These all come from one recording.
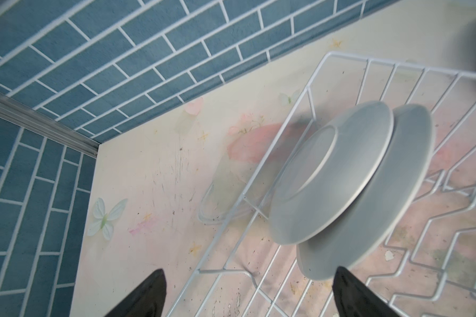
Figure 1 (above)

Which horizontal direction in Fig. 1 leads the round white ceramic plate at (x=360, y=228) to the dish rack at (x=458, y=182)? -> right
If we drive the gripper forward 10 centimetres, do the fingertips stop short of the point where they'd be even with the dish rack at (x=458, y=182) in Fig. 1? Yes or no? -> yes
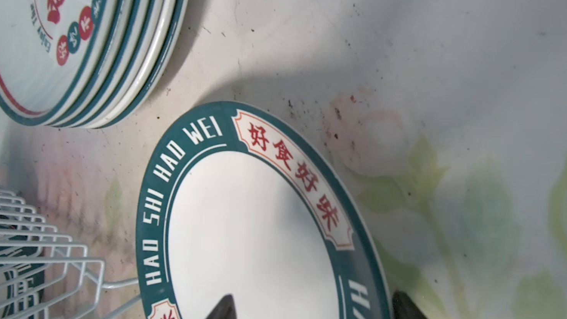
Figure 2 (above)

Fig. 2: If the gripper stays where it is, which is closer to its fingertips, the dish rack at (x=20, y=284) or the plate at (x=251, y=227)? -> the plate
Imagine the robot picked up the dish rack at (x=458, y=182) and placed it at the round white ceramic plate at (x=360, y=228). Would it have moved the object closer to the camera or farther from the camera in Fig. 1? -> closer
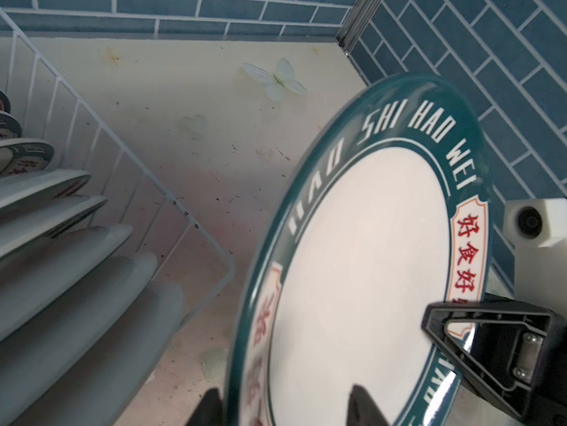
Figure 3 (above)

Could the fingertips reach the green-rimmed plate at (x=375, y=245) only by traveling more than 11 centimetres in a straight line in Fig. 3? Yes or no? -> no
